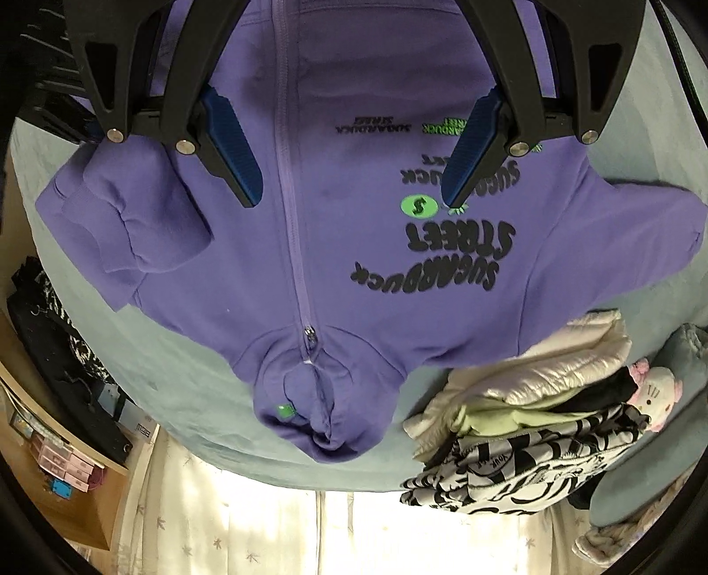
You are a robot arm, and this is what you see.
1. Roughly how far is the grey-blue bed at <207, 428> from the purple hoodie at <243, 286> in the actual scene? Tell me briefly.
Approximately 21.0 inches.
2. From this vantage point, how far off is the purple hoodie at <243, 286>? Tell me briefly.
Looks like 10.2 inches.
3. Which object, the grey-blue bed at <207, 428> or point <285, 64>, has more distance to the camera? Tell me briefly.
The grey-blue bed at <207, 428> lies farther out.
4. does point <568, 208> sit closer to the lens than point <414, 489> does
Yes
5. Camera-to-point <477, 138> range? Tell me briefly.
3.0 inches or so.
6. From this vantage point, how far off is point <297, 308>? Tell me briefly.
10.7 inches, roughly.
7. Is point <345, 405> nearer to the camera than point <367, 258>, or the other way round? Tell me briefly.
That's point <367, 258>.
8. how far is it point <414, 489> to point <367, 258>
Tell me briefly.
Looks like 13.8 inches.
